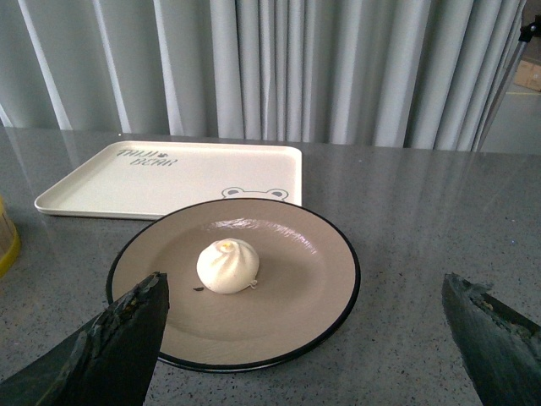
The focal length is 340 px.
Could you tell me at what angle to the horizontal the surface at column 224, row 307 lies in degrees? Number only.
2
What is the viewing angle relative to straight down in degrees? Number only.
60
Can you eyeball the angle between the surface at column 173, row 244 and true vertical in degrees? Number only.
49
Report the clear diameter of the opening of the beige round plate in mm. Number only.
203
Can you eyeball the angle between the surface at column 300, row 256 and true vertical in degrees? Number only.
64
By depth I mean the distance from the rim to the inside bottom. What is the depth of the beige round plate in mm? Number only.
36
